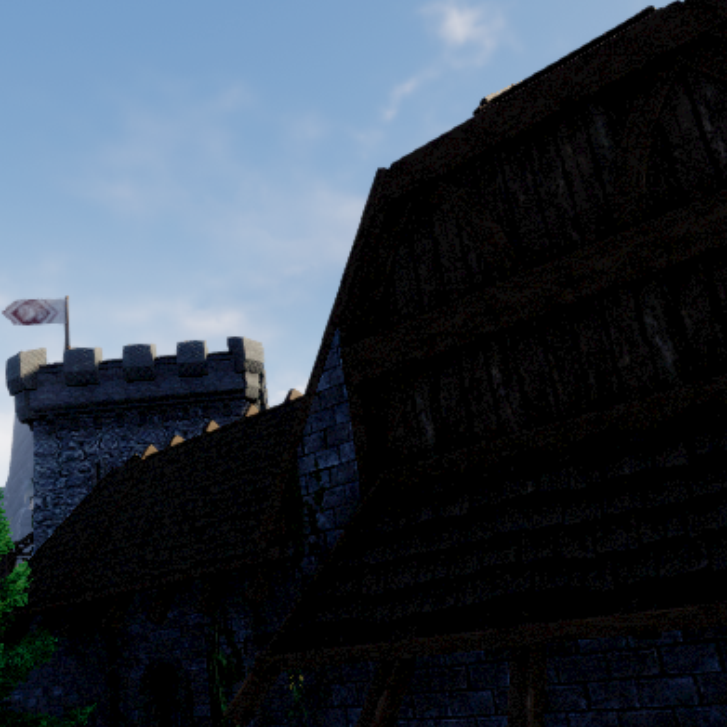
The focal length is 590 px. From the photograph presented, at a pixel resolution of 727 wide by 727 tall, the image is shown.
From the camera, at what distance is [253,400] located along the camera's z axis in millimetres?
32743

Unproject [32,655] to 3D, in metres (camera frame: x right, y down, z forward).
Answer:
(-5.40, 4.87, 10.38)

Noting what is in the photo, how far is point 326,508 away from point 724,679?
343cm

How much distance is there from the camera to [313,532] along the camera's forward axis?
5.56 metres

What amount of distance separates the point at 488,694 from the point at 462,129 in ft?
15.5

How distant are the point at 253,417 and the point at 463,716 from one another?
935 centimetres

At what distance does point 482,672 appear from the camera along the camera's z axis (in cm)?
433

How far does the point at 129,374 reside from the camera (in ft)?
103

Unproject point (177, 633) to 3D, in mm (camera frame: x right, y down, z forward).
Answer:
(-3305, 4913, 11027)

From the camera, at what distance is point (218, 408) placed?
32.1 m

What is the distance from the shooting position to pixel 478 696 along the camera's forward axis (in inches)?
170

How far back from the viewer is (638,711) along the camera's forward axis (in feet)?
11.8

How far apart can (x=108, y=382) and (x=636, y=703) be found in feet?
103

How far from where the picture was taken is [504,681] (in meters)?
4.21

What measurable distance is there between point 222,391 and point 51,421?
7.85 metres

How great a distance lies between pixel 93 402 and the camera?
3103 centimetres

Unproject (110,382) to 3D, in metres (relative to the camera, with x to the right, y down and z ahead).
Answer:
(-12.30, 1.05, 31.51)
